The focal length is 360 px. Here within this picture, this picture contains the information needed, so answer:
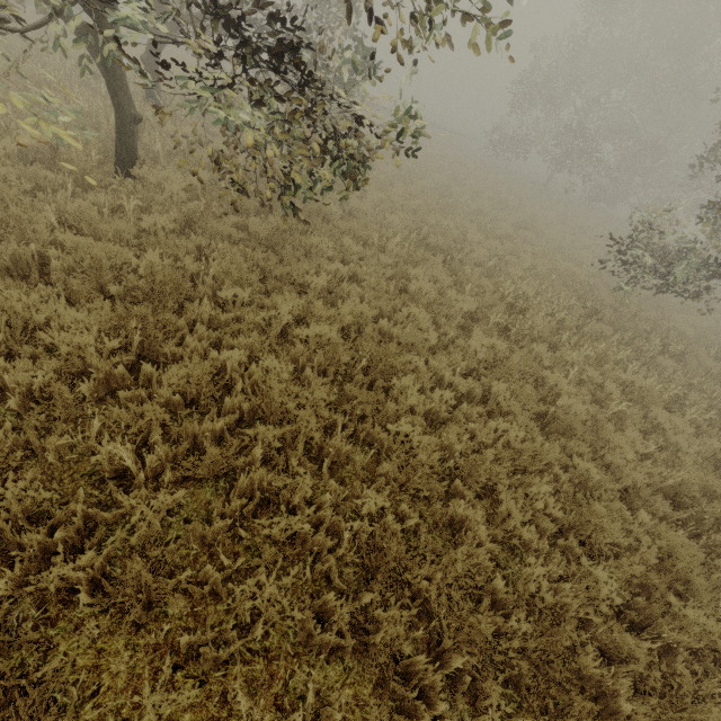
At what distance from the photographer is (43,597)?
2672mm

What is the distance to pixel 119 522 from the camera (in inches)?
125

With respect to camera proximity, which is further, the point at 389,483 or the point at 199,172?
the point at 199,172

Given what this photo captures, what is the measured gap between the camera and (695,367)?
31.7ft

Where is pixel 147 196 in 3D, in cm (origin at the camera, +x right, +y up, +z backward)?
(-417, 320, -704)

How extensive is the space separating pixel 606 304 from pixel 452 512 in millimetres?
10796

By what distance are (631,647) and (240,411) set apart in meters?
4.71

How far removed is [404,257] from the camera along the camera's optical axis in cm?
884

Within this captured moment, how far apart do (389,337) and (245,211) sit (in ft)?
15.1

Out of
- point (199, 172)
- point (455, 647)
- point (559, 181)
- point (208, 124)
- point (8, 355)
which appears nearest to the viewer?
point (455, 647)

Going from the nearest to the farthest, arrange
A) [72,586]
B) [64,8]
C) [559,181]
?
1. [72,586]
2. [64,8]
3. [559,181]

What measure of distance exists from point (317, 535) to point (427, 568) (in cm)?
110

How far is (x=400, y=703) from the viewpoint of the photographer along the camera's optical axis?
9.49 ft

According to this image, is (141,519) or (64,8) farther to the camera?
(64,8)

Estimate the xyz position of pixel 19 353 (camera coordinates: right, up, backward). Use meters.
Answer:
(-3.69, 0.08, -3.91)

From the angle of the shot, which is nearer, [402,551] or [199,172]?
[402,551]

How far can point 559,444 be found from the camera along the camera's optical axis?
5676mm

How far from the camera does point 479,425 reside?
17.2 ft

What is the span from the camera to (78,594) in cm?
275

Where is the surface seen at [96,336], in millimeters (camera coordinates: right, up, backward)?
(-2989, 274, -4078)

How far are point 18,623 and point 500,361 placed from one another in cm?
694

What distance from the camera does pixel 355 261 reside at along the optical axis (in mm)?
8352

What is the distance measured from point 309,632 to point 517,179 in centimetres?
3319
